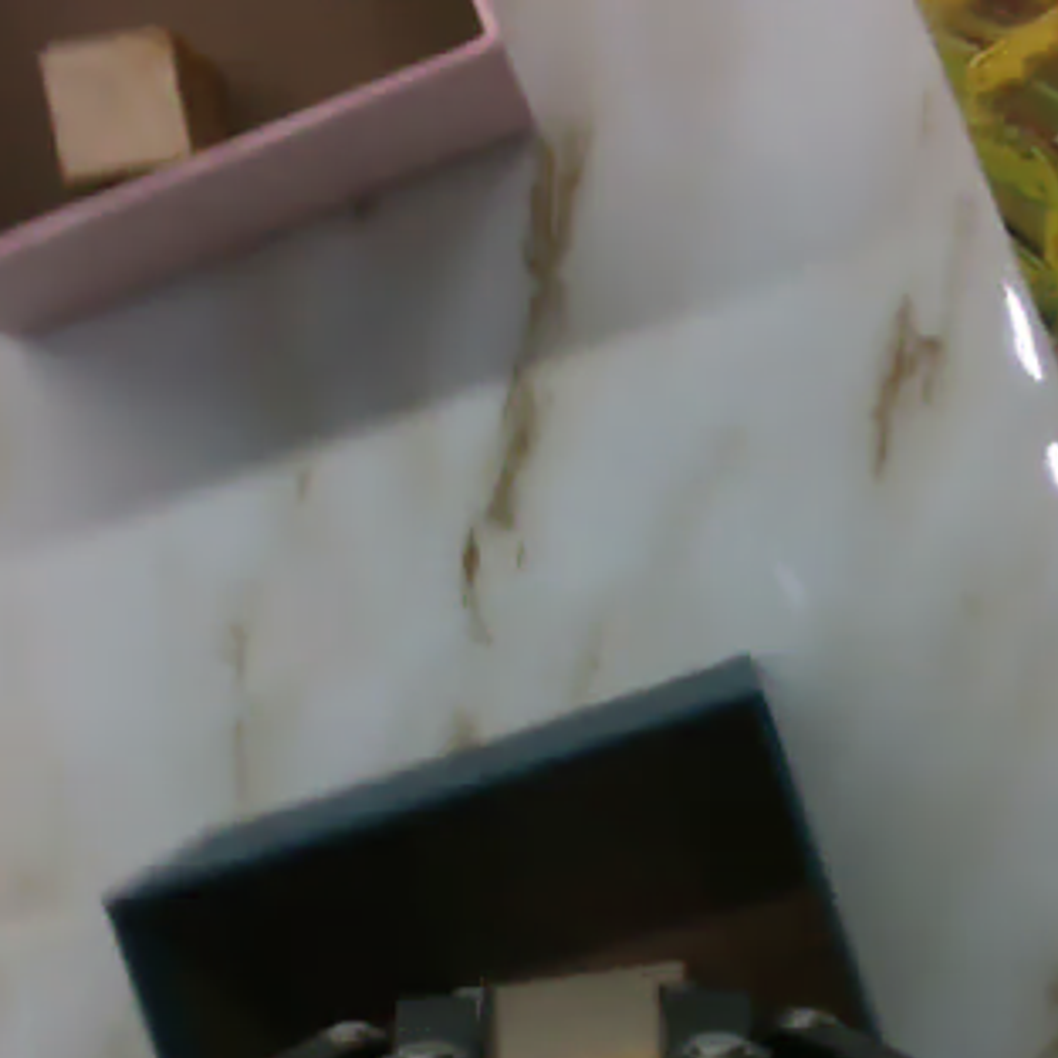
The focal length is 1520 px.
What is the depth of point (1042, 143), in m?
0.369
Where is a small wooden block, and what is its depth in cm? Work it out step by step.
Location: (133, 89)
Opposite edges: (52, 120), (221, 87)
Span in pixels = sqrt((221 - 52)^2 + (120 - 87)^2) = 172 px
True span: about 4.1 cm
Depth = focal length * true span / span in pixels = 1520 * 4.1 / 172 = 36.2 cm
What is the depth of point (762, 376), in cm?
37.8
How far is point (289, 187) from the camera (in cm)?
34.8
